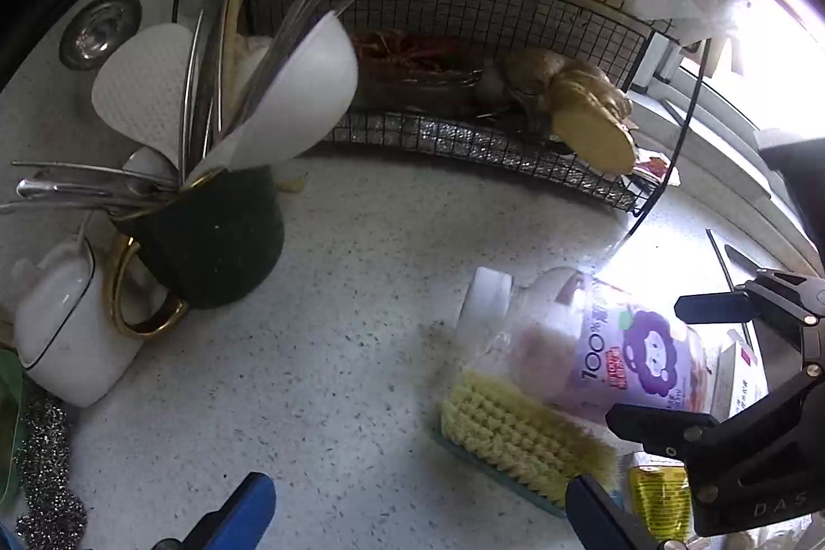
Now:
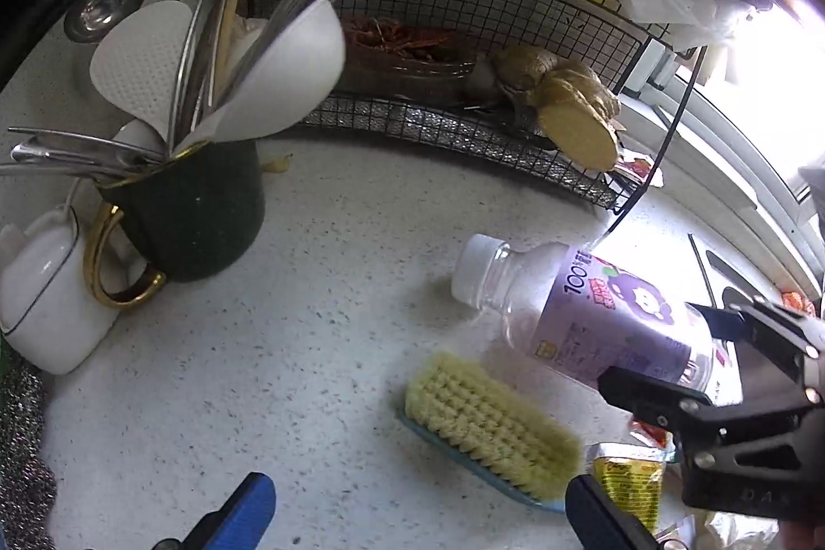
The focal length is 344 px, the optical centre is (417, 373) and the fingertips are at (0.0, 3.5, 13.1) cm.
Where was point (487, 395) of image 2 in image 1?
[522, 413]
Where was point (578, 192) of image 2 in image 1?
[597, 196]
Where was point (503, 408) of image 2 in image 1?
[538, 426]
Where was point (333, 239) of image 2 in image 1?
[356, 258]
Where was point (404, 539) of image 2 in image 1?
out of view
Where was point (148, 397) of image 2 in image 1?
[177, 426]
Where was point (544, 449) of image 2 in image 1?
[579, 463]
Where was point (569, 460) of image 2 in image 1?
[603, 472]
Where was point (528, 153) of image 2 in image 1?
[546, 160]
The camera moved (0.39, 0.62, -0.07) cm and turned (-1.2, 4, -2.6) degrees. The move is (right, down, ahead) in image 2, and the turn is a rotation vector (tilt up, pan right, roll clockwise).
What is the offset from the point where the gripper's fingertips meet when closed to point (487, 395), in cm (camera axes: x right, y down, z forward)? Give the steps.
In image 1: (522, 413)
Lens distortion: too large to triangulate
Estimated depth ≈ 14.2 cm
Right of the camera = (x − centre x) × depth ÷ focal length = (487 − 417) × 14.2 ÷ 344 = 2.9 cm
Down from the camera = (y − centre y) × depth ÷ focal length = (395 − 373) × 14.2 ÷ 344 = 0.9 cm
Offset = (right, down, depth) − fingertips = (2.9, 0.9, 14.2) − (0.0, 3.5, 13.1) = (2.9, -2.6, 1.1) cm
Would closing now pinch that exact spot? no
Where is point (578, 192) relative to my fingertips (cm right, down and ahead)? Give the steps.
In image 1: (597, 196)
Lens distortion: too large to triangulate
Estimated depth ≈ 21.4 cm
Right of the camera ≈ 12.2 cm
Down from the camera ≈ -13.7 cm
Offset = (right, down, depth) − fingertips = (12.2, -13.7, 21.4) − (0.0, 3.5, 13.1) = (12.2, -17.2, 8.3) cm
Would closing now pinch that exact spot? no
